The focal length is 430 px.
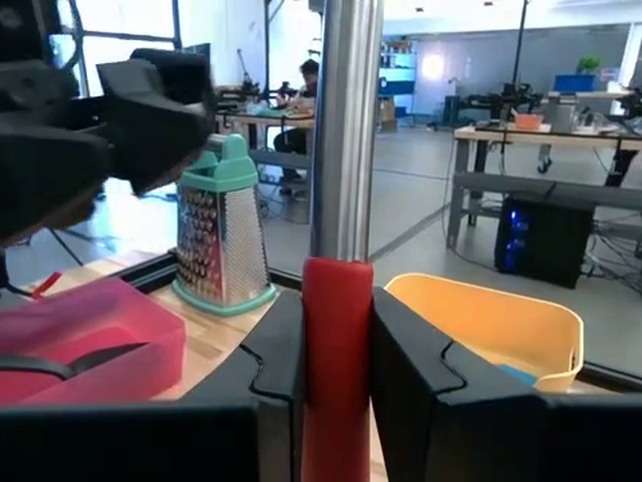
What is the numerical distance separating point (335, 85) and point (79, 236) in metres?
3.46

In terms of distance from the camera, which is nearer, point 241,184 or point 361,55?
point 361,55

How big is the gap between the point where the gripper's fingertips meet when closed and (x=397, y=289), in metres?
0.45

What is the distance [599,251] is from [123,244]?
3.16 meters

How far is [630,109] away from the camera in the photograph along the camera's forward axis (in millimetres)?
2750

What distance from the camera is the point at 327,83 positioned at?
9.2cm

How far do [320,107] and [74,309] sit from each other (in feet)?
1.81

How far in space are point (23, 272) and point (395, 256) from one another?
7.805ft

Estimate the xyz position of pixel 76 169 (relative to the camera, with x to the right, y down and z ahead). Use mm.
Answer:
(-71, -21, 122)

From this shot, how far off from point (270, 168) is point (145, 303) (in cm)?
379.8

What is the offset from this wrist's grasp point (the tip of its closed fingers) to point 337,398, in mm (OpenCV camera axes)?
(-2, 14, -20)

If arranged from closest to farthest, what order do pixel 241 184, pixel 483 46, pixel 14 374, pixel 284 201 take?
pixel 14 374 → pixel 241 184 → pixel 284 201 → pixel 483 46

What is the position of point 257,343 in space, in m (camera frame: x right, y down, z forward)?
(-0.011, 0.018, 0.075)

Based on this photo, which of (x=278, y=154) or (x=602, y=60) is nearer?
(x=278, y=154)

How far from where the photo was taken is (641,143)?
242.5cm

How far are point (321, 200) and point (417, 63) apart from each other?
17.645 ft

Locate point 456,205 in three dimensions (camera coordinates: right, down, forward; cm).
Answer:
(98.5, -26.0, 323.3)

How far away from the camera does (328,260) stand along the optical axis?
3.62 inches

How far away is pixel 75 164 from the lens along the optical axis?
0.12 metres

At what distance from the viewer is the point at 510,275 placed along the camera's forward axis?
2.83 m

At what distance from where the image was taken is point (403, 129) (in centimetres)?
523.9

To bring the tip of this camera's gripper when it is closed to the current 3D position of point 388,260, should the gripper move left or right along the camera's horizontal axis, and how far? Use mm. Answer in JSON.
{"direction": "right", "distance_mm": 447}

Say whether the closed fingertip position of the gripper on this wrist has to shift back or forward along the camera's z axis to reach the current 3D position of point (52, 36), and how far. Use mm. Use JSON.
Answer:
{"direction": "forward", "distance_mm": 87}

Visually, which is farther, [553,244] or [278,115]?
[278,115]

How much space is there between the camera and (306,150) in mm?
3639

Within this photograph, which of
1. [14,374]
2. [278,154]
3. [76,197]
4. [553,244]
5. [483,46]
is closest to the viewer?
[76,197]

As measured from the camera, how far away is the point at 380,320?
8.7cm
